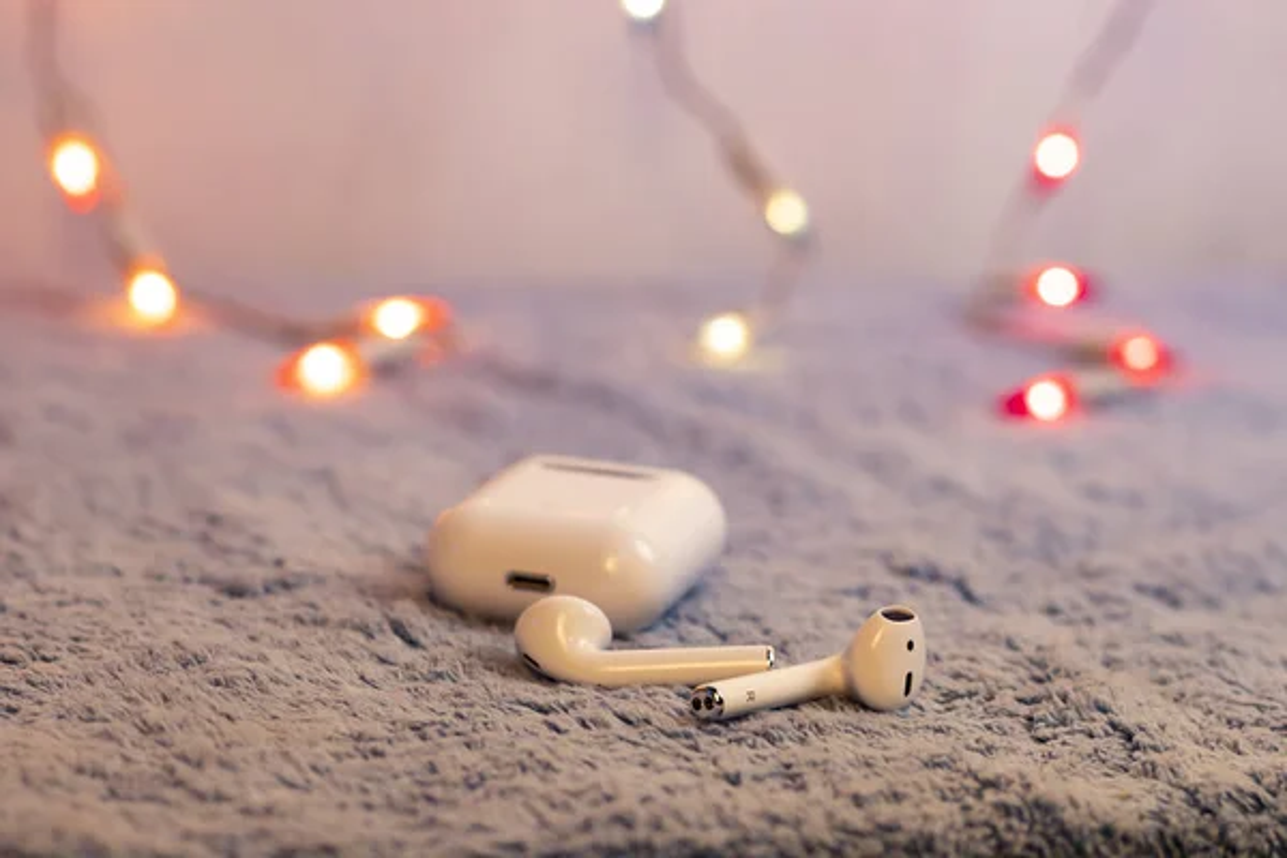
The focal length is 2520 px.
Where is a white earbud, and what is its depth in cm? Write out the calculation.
Position in the image: (595, 663)
Opposite edges: (515, 633), (768, 668)
Span in the image = sqrt((768 - 515)^2 + (668 - 633)^2) = 255 px
True span: about 4.1 cm
Depth = focal length * true span / span in the image = 2520 * 4.1 / 255 = 40.5 cm
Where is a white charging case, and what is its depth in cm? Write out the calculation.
Position in the image: (578, 539)
Opposite edges: (430, 550), (726, 528)
Span in the image = sqrt((726 - 430)^2 + (550 - 528)^2) = 297 px
True span: about 5.0 cm
Depth = focal length * true span / span in the image = 2520 * 5.0 / 297 = 42.4 cm
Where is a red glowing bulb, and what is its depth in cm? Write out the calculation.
Position in the image: (1041, 400)
Opposite edges: (1002, 406), (1075, 393)
Span in the image = sqrt((1075 - 1002)^2 + (406 - 393)^2) = 74 px
True span: about 1.6 cm
Depth = focal length * true span / span in the image = 2520 * 1.6 / 74 = 54.5 cm
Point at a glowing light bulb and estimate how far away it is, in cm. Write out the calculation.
Position in the image: (406, 316)
Opposite edges: (363, 322), (449, 312)
Span in the image = sqrt((449 - 363)^2 + (322 - 312)^2) = 87 px
True span: about 2.1 cm
Depth = focal length * true span / span in the image = 2520 * 2.1 / 87 = 60.8 cm
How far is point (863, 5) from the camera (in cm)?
65.8
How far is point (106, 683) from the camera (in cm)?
39.6
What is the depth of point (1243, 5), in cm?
67.2
